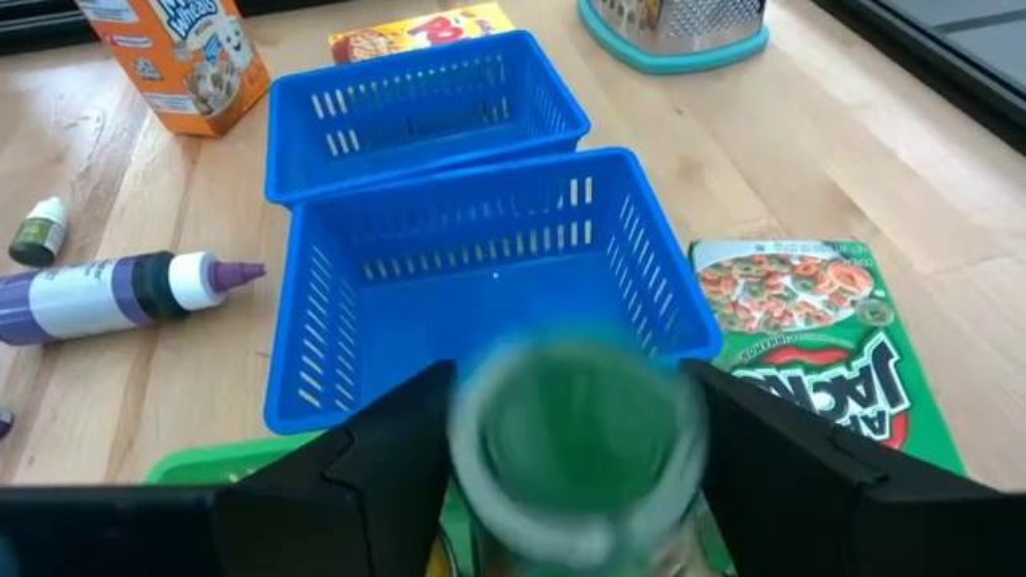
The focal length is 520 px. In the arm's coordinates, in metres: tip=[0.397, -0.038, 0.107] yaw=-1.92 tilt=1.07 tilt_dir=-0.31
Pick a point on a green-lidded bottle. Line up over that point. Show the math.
Green-lidded bottle: pixel (579, 439)
Spot straight below the gripper: (569, 531)
Error right in the image ≈ 0.001 m
Error up in the image ≈ -0.020 m, after correcting for the viewing angle (in raw pixels, the point is above the landing spot)
Image right, in the arm's axes = (cos(yaw), sin(yaw)) = (cos(-1.92), sin(-1.92)) = (-0.342, -0.940)
Image up, in the arm's axes = (-sin(yaw), cos(yaw)) = (0.940, -0.342)
Move = error right × image right + error up × image up = 0.001 × (-0.342, -0.940) + (-0.020) × (0.940, -0.342) = (-0.019, 0.006) m
Target = tip + move = (0.397, -0.038) + (-0.019, 0.006) = (0.378, -0.032) m
Distance to move = √((-0.019)² + 0.006²) = 0.01992 m
Lined up to begin with (within 0.02 m)? 0.01992 < 0.02, so yes
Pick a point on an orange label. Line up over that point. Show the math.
Orange label: pixel (180, 45)
Spot straight below the gripper: (569, 531)
Error right in the image ≈ -0.221 m
Error up in the image ≈ 0.264 m
Image right, in the arm's axes = (cos(yaw), sin(yaw)) = (cos(-1.92), sin(-1.92)) = (-0.342, -0.940)
Image up, in the arm's axes = (-sin(yaw), cos(yaw)) = (0.940, -0.342)
Move = error right × image right + error up × image up = -0.221 × (-0.342, -0.940) + 0.264 × (0.940, -0.342) = (0.324, 0.117) m
Target = tip + move = (0.397, -0.038) + (0.324, 0.117) = (0.721, 0.079) m
Distance to move = √(0.324² + 0.117²) = 0.344 m
Lined up to begin with (within 0.02 m)? 0.344 ≥ 0.02, so no
